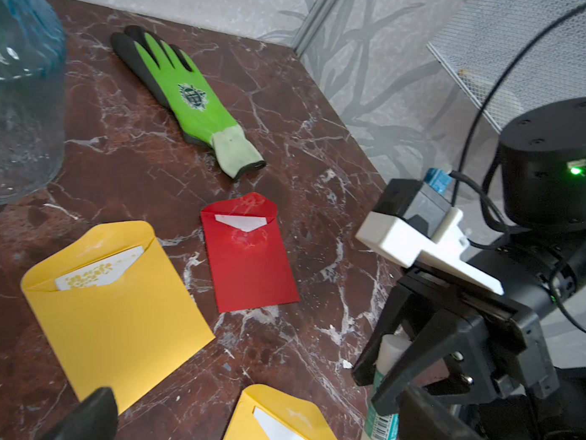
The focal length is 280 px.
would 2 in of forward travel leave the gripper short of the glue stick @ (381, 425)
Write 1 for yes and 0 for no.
1
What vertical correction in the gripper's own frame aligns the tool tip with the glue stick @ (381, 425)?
down 11.8 cm
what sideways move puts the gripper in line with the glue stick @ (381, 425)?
right 9.1 cm
